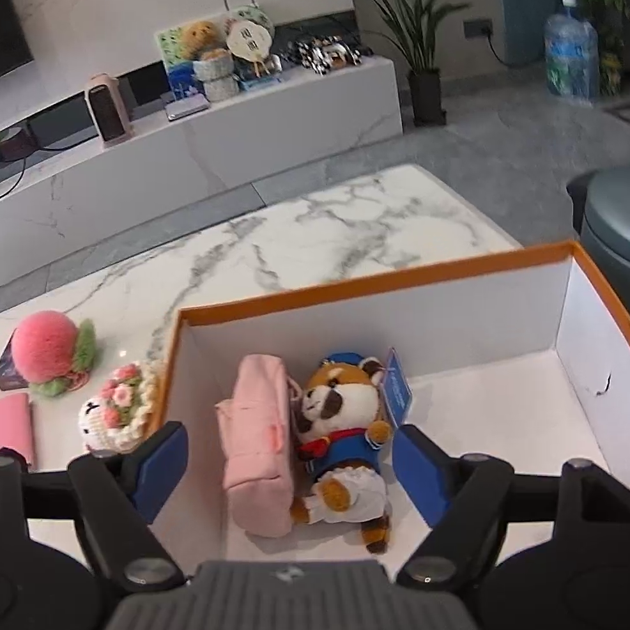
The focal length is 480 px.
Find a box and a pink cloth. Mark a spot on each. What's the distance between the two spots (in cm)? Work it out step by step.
Box: at (525, 360), depth: about 35.7 cm
Pink cloth: at (255, 417), depth: about 28.0 cm
Offset in the image plane: about 21.2 cm
Depth offset = 35.7 - 28.0 = 7.7 cm
Straight-line distance = sqrt(offset in the image plane^2 + depth offset^2) = sqrt(21.2^2 + 7.7^2) = 22.6 cm
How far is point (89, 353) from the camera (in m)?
0.454
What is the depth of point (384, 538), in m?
0.274
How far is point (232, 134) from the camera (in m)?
1.460
